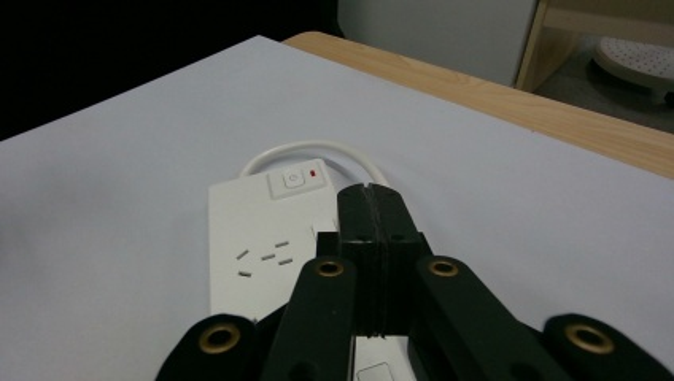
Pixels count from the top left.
Question: What depth would a depth sensor at the camera report for the spot at <156, 143>? Give it in cm. Tell me briefly.
Answer: About 33.6 centimeters from the camera.

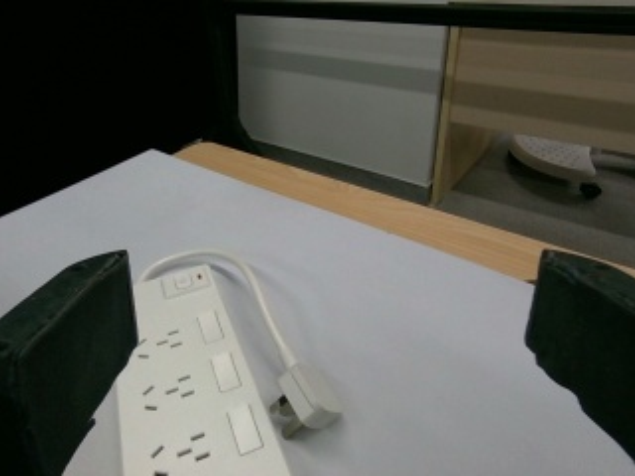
Question: What depth would a depth sensor at the camera report for the spot at <378, 227>? Give it in cm. Tell me briefly.
Answer: About 48.8 centimeters from the camera.

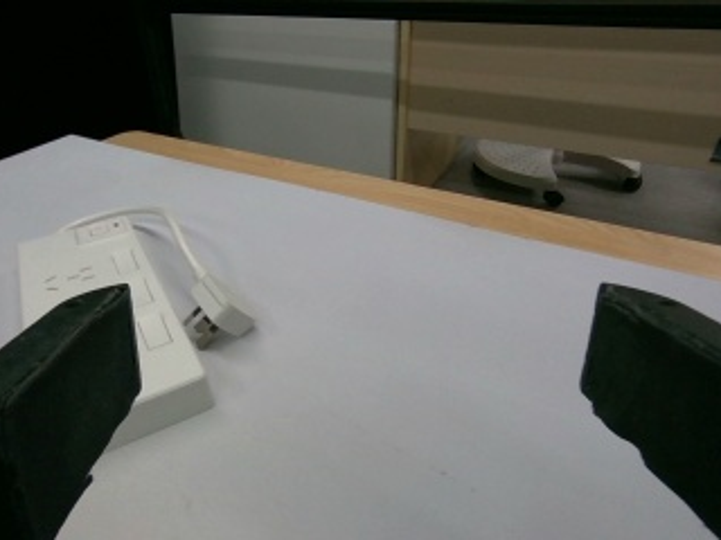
Question: What depth would a depth sensor at the camera report for the spot at <327, 88>? Give it in cm. Tell me briefly.
Answer: About 159.6 centimeters from the camera.

